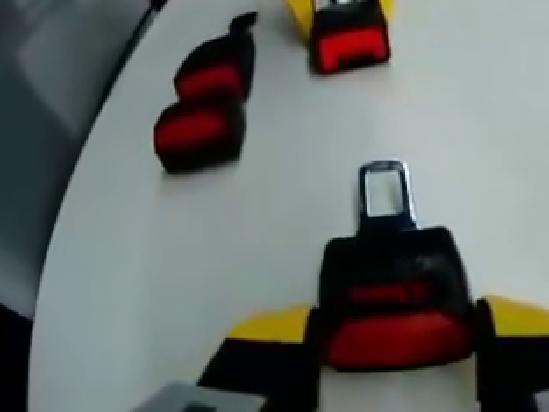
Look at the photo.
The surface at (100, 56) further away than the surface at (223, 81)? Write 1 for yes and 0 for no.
1
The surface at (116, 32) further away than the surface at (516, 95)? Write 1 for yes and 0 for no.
1
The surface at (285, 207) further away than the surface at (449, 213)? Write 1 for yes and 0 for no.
1
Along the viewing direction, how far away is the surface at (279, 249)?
165 mm.
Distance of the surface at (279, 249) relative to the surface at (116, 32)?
391 mm.
